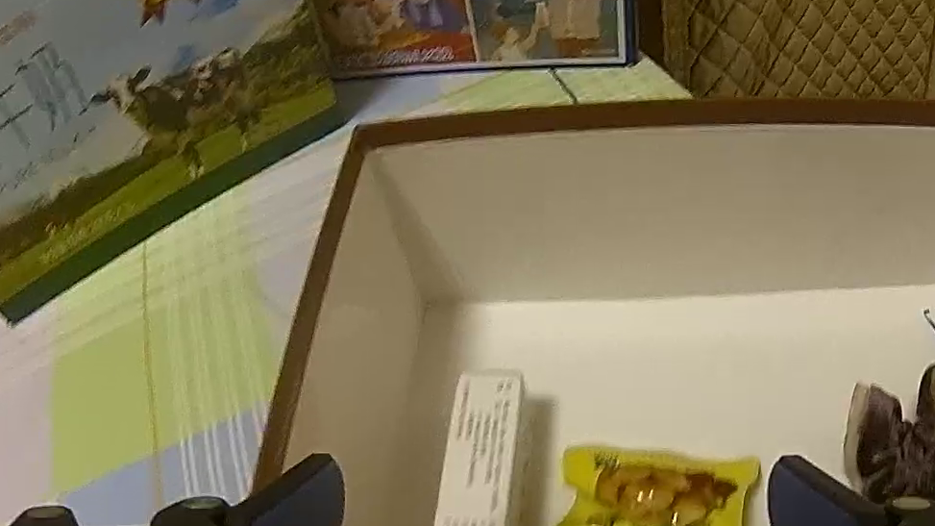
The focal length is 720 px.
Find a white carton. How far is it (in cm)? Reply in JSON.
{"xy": [478, 487], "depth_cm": 25.3}
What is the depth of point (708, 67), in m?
0.594
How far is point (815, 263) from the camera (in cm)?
32.1
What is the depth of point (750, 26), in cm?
58.3
